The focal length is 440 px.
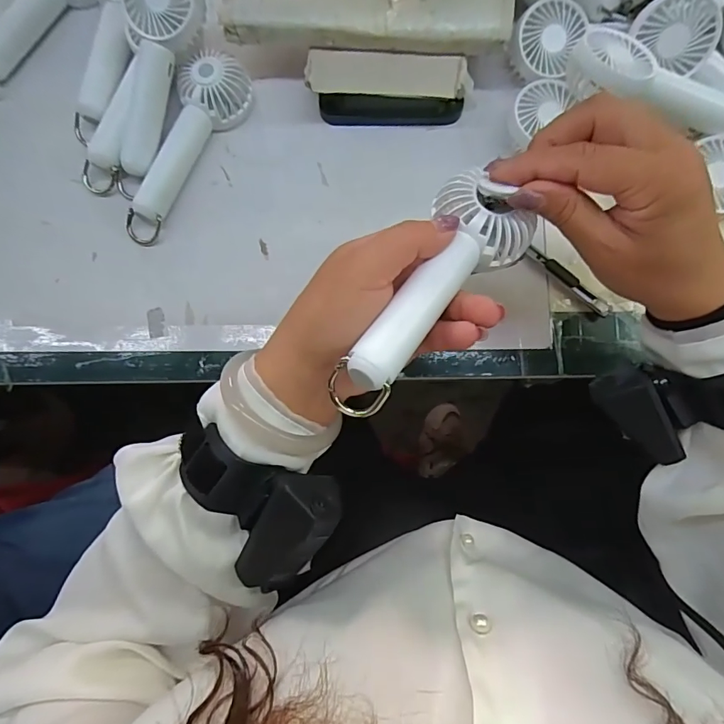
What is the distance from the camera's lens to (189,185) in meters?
0.358

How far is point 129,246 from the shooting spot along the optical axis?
0.358 metres

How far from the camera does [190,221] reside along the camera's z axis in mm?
357

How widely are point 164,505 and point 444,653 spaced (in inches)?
6.18

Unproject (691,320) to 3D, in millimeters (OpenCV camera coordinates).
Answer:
(172, -22, 232)

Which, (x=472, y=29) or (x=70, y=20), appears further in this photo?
(x=70, y=20)

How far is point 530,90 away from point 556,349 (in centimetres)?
19.5

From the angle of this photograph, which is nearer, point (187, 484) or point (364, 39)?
point (187, 484)

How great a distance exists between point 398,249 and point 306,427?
102mm

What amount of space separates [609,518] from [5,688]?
421 millimetres

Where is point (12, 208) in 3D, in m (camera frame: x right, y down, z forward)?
(-0.292, -0.128, 0.370)

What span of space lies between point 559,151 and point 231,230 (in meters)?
0.247

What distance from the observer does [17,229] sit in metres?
0.365

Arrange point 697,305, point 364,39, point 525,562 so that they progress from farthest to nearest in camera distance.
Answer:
point 364,39, point 525,562, point 697,305

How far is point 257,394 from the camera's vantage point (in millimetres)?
222

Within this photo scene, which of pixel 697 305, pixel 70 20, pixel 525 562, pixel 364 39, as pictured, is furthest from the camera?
pixel 70 20

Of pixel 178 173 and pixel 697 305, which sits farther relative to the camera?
pixel 178 173

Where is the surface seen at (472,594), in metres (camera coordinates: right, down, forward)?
(0.061, 0.128, 0.243)

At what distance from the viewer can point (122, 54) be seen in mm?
361

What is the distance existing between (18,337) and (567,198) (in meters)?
0.396

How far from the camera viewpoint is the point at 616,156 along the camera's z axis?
0.202 m

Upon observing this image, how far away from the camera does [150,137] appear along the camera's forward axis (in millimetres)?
349

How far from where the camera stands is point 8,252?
36.0cm
